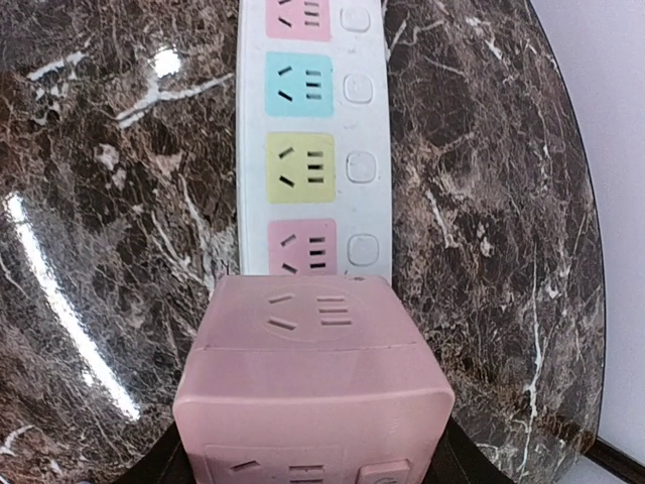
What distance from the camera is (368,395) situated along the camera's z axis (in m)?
0.06

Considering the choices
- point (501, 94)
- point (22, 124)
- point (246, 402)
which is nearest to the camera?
point (246, 402)

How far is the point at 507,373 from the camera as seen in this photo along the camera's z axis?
0.859 feet

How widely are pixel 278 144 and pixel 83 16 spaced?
15.2 cm

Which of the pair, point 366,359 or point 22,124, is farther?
point 22,124

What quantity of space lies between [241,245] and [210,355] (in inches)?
3.74

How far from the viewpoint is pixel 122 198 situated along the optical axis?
0.550ft

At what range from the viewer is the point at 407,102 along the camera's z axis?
205 mm

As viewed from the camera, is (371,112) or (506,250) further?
(506,250)

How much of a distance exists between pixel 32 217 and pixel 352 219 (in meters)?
0.18

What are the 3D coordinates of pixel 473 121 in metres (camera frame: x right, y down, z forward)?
(0.115, -0.087, 0.220)

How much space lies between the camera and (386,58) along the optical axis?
0.20 m

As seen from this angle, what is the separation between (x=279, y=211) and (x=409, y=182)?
0.310ft

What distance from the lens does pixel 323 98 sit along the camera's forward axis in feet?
0.53

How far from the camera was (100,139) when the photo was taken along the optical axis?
0.524ft

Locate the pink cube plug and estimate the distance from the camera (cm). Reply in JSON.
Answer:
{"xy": [312, 403], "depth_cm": 6.1}

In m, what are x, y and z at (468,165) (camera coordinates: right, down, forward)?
(0.109, -0.054, 0.223)

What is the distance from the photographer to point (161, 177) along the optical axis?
172 millimetres
